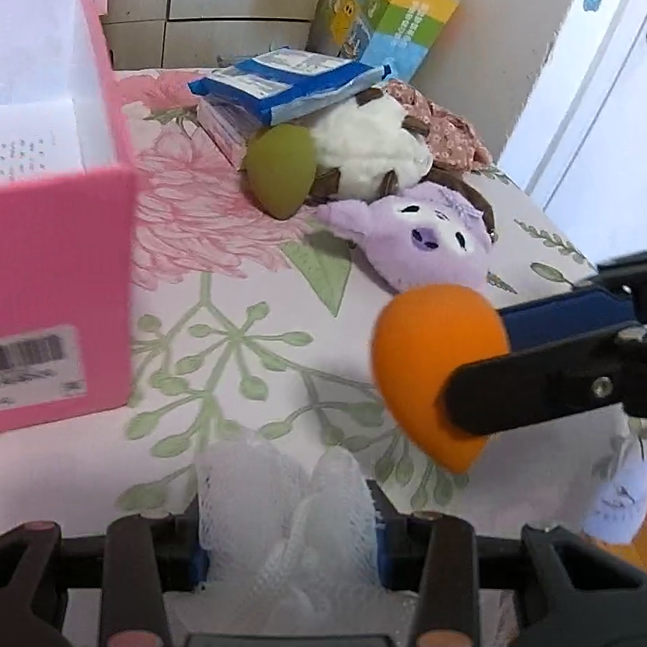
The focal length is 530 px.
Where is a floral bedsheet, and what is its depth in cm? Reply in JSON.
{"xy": [224, 328], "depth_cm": 24.4}
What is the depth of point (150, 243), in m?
0.270
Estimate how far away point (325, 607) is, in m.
0.108
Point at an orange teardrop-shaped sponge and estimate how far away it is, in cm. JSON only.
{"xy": [421, 370], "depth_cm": 14.6}
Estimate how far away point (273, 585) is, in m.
0.108
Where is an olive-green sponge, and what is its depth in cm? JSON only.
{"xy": [278, 169], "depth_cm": 28.3}
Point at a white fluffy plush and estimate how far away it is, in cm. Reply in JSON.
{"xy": [368, 138], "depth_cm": 28.4}
